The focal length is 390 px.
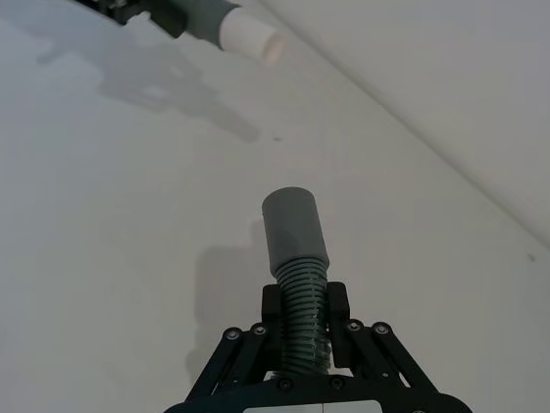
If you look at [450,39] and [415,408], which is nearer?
[415,408]

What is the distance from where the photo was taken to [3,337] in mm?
193

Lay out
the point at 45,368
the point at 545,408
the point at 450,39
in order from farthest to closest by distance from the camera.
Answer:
the point at 450,39
the point at 545,408
the point at 45,368

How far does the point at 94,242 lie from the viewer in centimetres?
24.0

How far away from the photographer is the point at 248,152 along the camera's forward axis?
329 millimetres

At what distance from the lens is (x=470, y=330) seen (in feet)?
0.93

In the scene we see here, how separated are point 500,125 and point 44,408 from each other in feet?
1.42

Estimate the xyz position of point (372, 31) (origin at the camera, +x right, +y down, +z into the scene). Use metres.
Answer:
(0.111, -0.199, 0.439)

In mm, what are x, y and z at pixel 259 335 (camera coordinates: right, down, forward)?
(-6, 49, 144)

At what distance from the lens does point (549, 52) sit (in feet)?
1.07

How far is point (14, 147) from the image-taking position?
10.19 inches

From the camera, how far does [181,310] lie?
23.0cm

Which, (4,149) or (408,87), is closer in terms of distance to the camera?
(4,149)

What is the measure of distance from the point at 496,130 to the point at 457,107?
4.8 cm

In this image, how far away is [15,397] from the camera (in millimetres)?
179

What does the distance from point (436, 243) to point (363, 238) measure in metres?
0.07

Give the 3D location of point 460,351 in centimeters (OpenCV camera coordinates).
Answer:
(13.5, 10.6, 27.1)

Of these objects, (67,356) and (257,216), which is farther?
(257,216)

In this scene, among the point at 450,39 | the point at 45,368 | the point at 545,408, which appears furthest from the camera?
the point at 450,39

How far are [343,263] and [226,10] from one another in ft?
0.61

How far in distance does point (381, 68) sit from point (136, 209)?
33.3 centimetres

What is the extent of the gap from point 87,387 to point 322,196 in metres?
0.21

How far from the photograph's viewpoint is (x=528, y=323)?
0.989 feet
